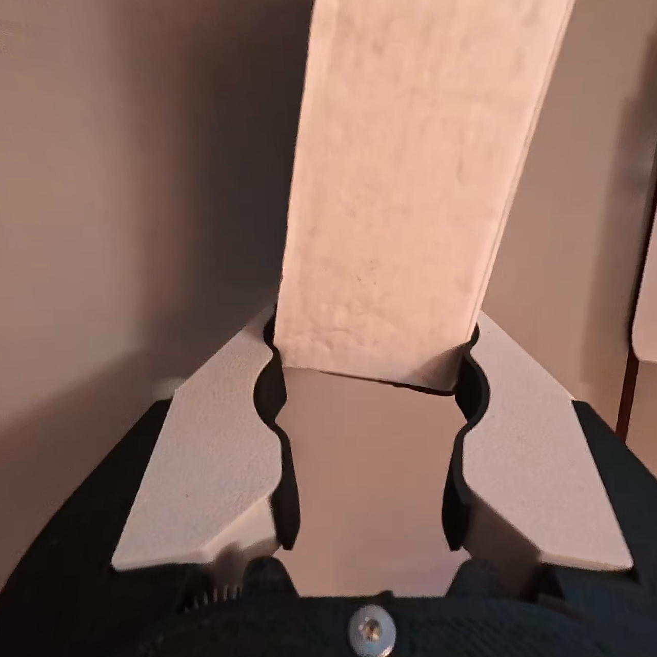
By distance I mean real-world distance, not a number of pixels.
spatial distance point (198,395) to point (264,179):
132 millimetres
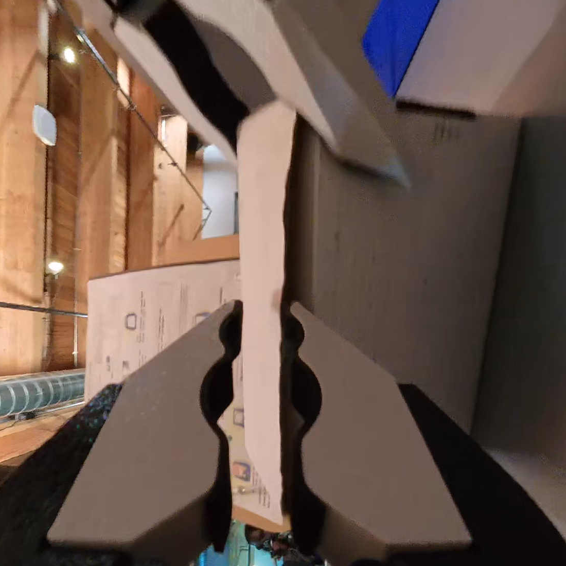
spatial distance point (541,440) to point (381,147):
116 millimetres
